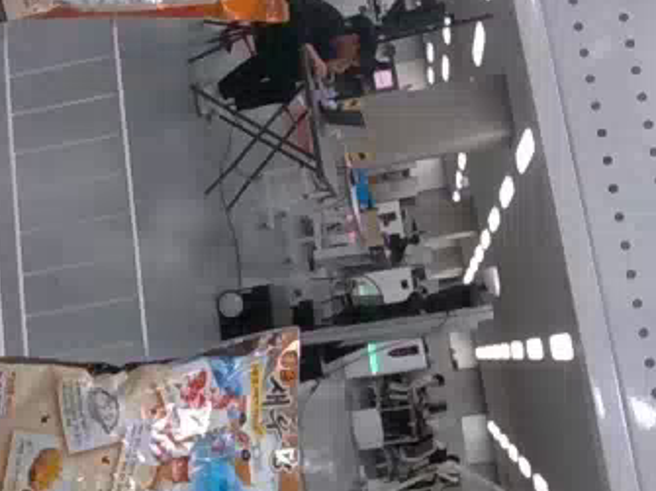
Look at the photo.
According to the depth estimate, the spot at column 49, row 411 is 35.3 centimetres from the camera.
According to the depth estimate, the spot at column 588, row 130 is 44.0 centimetres from the camera.
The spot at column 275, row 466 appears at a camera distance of 40.1 centimetres.
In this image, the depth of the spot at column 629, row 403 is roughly 41.1 centimetres.
